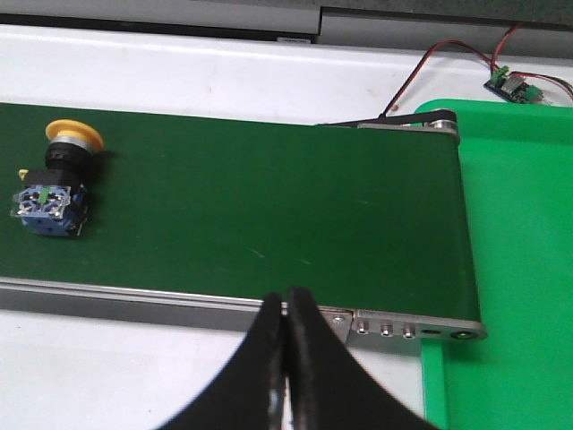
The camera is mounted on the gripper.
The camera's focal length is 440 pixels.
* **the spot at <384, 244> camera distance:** 0.29 m
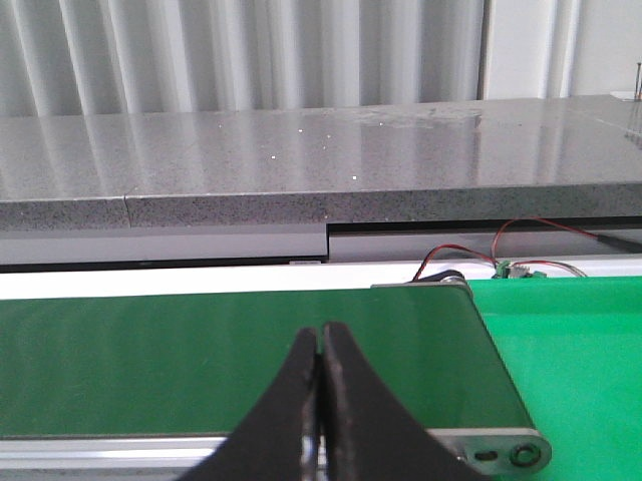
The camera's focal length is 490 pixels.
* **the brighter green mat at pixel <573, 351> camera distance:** 0.41 m
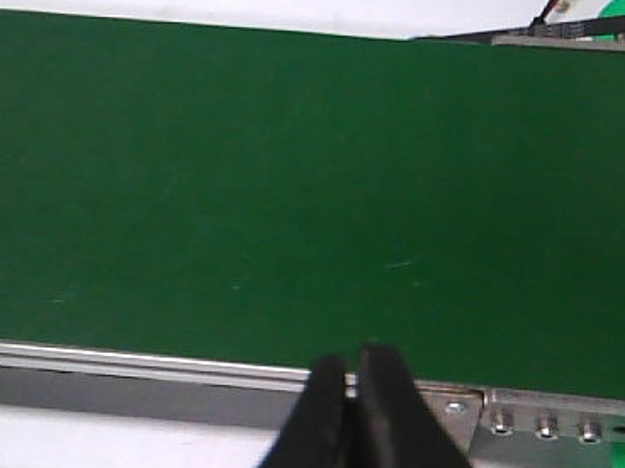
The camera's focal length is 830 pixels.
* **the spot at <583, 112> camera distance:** 0.32 m
